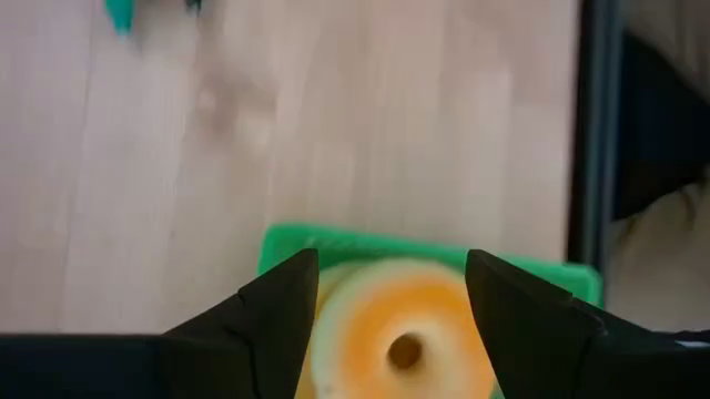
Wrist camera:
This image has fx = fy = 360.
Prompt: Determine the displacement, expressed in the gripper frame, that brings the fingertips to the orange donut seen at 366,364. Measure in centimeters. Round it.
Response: To land the fingertips on the orange donut seen at 366,364, translate the gripper 1 cm left, 6 cm down and 2 cm forward.

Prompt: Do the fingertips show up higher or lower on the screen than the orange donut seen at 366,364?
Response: In the picture, the fingertips appear higher than the orange donut seen at 366,364.

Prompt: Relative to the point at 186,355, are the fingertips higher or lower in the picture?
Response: In the picture, the fingertips appear higher than the point at 186,355.

